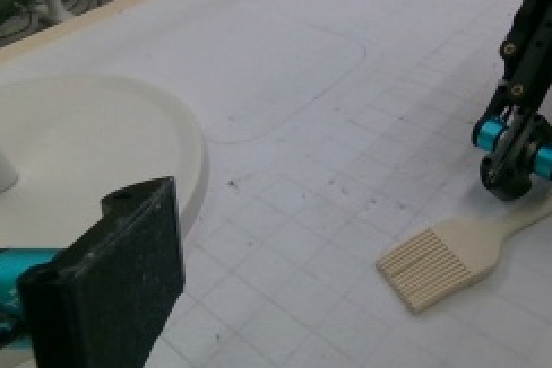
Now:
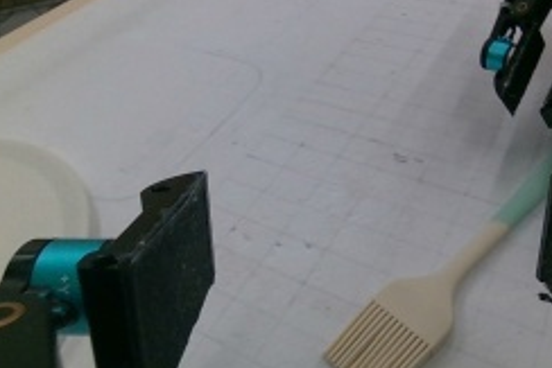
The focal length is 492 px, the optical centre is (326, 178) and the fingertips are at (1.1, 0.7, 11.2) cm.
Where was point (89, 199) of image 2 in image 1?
[202, 138]
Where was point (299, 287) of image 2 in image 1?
[391, 241]
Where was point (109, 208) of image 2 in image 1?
[218, 149]
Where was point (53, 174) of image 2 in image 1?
[172, 112]
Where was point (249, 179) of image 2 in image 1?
[350, 142]
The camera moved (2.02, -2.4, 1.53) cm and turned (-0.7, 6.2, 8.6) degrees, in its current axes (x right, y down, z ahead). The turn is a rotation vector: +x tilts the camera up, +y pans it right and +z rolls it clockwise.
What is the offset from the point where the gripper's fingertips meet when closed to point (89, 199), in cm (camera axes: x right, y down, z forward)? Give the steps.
Match in image 1: (202, 138)
Lens distortion: small
Corrected for the turn = (202, 138) rotated by (0.7, -6.2, -8.6) degrees = (138, 154)
Disparity in x = 138 - 89 = 49 px
Pixels from centre = 138 - 326 = -188 px
Depth = (focal length * move right - pixels from centre * move ahead) / disparity = (492 * 2.02 - (-188) * 1.53) / 49 = (993.84 - (-287.64)) / 49 = 1281.48 / 49 = 26.2 cm
Right of the camera = (x - centre x) * depth / focal length = (89 - 326) * 26.2 / 492 = -12.6 cm
Down from the camera = (y - centre y) * depth / focal length = (199 - 178) * 26.2 / 492 = 1.1 cm
Offset = (right, down, depth) - fingertips = (-12.6, 1.1, 26.2) - (1.1, 0.7, 11.2) = (-13.7, 0.4, 15.0) cm
Is that point where the fingertips would close? no
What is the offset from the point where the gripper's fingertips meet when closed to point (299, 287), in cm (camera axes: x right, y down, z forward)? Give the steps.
Match in image 1: (391, 241)
Lens distortion: small
Corrected for the turn = (391, 241) rotated by (0.7, -6.2, -8.6) degrees = (346, 228)
Disparity in y = 228 - 287 = -59 px
Pixels from centre = 228 - 178 = 50 px
Depth = (focal length * move down - pixels from centre * move ahead) / disparity = (492 * (-2.4) - 50 * 1.53) / (-59) = (-1180.8 - 76.5) / (-59) = -1257.3 / (-59) = 21.3 cm
Right of the camera = (x - centre x) * depth / focal length = (299 - 326) * 21.3 / 492 = -1.2 cm
Down from the camera = (y - centre y) * depth / focal length = (287 - 178) * 21.3 / 492 = 4.7 cm
Offset = (right, down, depth) - fingertips = (-1.2, 4.7, 21.3) - (1.1, 0.7, 11.2) = (-2.3, 4.0, 10.1) cm
Is that point where the fingertips would close? no
